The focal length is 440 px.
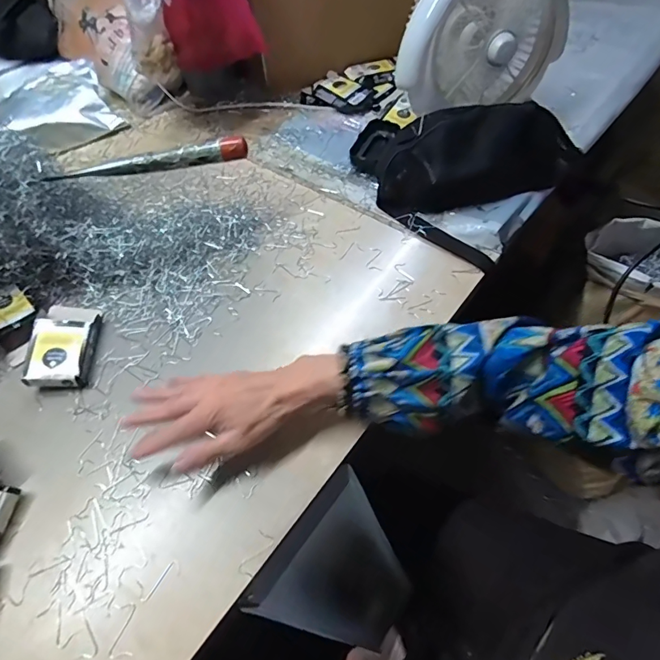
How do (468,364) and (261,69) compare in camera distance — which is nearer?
(468,364)

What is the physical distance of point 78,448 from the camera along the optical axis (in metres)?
0.429

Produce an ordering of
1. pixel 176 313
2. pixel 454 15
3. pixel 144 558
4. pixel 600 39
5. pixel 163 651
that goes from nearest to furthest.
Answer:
pixel 163 651, pixel 144 558, pixel 176 313, pixel 454 15, pixel 600 39

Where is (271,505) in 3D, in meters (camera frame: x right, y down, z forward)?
(-0.053, 0.158, 0.393)

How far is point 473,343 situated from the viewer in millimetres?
344

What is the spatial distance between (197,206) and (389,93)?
1.252ft

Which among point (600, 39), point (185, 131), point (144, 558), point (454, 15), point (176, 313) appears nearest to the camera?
point (144, 558)

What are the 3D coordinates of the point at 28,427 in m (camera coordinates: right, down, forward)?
(-0.308, 0.099, 0.447)

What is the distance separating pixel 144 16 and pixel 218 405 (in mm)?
516

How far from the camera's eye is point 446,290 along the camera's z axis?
0.521 metres

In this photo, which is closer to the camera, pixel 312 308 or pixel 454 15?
pixel 312 308

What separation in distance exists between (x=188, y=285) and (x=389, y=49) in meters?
0.614

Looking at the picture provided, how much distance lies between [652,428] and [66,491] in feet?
1.544

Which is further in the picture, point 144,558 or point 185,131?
point 185,131

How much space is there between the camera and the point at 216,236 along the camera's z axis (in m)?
0.576

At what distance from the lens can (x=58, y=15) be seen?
31.78 inches

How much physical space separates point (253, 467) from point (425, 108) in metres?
0.550

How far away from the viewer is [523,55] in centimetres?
68.6

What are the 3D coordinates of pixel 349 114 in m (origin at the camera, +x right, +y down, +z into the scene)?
(0.034, -0.371, 0.752)

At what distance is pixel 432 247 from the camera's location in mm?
557

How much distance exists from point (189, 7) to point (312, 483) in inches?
25.23

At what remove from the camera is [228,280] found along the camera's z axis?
1.780 feet

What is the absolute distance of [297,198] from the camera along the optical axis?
0.625 m
